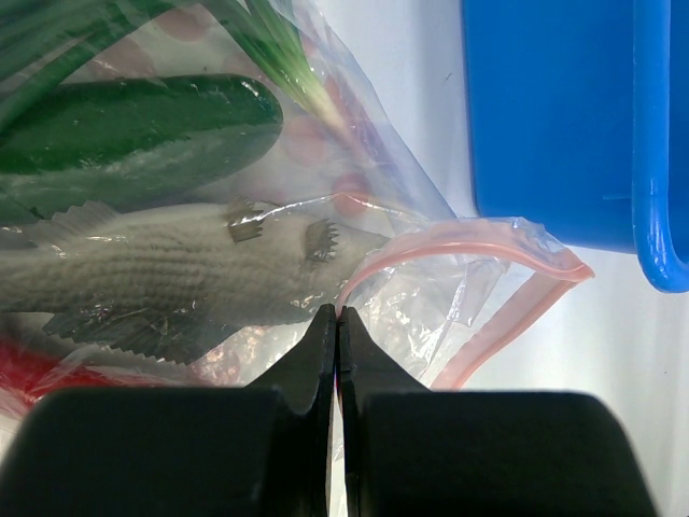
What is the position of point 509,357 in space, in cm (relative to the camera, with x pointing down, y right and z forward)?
(7.4, 12.8, 32.7)

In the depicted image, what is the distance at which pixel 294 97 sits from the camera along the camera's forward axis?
0.672ft

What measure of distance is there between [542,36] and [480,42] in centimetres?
5.1

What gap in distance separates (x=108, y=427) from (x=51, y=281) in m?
0.14

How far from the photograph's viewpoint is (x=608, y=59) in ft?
0.63

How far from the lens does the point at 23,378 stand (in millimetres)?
148

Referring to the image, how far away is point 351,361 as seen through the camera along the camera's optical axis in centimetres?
9.3

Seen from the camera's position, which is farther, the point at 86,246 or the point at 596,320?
the point at 596,320

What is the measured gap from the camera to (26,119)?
0.464 ft

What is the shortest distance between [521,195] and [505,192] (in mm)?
14

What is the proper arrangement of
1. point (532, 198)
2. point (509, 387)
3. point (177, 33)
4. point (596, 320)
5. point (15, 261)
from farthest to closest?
point (596, 320) > point (509, 387) > point (532, 198) > point (177, 33) > point (15, 261)

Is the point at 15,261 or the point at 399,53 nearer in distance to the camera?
the point at 15,261

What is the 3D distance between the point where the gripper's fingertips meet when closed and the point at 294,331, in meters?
0.06

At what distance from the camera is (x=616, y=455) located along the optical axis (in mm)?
31

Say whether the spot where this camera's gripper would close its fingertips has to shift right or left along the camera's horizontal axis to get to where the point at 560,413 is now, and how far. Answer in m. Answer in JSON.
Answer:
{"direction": "right", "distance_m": 0.019}

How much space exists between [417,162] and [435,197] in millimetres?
27

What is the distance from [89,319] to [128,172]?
0.189ft

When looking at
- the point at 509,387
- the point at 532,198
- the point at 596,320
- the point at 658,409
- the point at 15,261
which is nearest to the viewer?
the point at 15,261

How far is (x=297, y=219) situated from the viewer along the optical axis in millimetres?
196

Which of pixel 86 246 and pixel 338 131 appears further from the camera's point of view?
pixel 338 131

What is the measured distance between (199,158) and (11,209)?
6.7 cm

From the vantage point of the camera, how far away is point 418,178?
10.55 inches

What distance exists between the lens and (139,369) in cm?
17.0

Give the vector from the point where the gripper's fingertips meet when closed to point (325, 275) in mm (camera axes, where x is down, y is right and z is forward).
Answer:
(-13, -8, 49)

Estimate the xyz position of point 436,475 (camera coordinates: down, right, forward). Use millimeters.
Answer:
(15, 6, 30)

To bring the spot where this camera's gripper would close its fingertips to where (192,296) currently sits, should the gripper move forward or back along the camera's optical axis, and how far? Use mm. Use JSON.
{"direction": "forward", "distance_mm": 25}

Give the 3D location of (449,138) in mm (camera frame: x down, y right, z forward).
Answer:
(-84, 70, 284)
